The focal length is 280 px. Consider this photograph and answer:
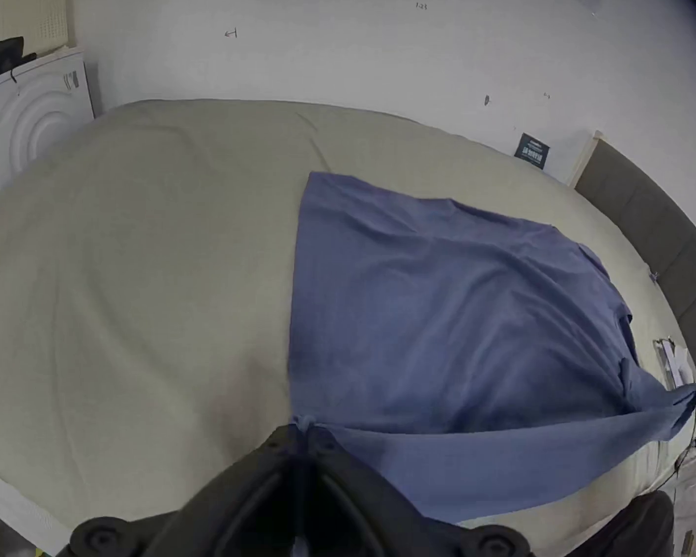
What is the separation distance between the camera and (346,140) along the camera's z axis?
0.56 m

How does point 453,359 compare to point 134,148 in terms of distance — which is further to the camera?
point 134,148

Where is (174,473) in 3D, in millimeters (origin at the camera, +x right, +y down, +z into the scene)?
(-108, 124, 124)

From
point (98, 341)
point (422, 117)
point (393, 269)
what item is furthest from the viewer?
point (422, 117)

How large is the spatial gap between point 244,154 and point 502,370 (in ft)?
1.58

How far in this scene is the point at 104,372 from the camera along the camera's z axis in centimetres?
15.3

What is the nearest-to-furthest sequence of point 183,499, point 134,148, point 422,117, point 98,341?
point 183,499 < point 98,341 < point 134,148 < point 422,117

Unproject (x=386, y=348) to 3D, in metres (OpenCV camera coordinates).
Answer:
(0.032, 0.057, 0.225)

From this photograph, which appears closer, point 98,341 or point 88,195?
point 98,341

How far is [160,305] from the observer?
0.21 meters

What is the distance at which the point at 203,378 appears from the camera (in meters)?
0.17

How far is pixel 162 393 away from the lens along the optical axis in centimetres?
15.7

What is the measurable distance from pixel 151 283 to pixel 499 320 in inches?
14.06

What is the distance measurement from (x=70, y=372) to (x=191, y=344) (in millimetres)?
120

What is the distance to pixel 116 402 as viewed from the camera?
0.462ft

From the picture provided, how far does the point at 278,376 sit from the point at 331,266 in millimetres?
125

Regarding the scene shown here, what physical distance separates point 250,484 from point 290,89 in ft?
3.70

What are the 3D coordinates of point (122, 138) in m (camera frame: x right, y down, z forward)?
(-0.512, -0.360, 0.464)

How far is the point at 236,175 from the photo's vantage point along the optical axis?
0.37 meters

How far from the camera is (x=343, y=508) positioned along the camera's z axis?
0.189 feet

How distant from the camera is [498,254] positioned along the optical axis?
0.34 m

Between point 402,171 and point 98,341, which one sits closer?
point 98,341

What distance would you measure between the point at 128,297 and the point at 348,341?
0.21 m
